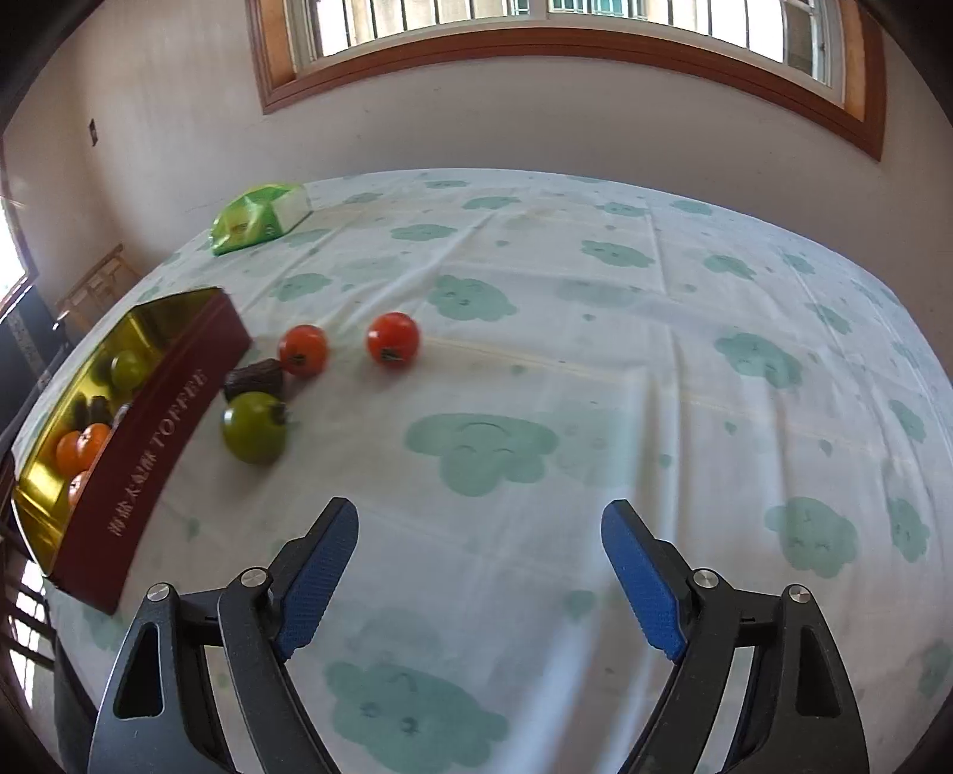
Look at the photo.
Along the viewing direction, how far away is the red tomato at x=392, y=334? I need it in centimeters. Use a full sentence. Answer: The camera sees the red tomato at x=392, y=334 at a depth of 19.2 cm.
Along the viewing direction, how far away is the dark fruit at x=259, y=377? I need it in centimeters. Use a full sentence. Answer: The camera sees the dark fruit at x=259, y=377 at a depth of 17.4 cm.
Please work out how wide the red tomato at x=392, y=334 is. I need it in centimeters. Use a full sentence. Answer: The red tomato at x=392, y=334 has a width of 3.0 cm.
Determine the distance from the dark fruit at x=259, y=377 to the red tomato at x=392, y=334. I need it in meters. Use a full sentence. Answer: The direct distance between the dark fruit at x=259, y=377 and the red tomato at x=392, y=334 works out to 0.078 m.
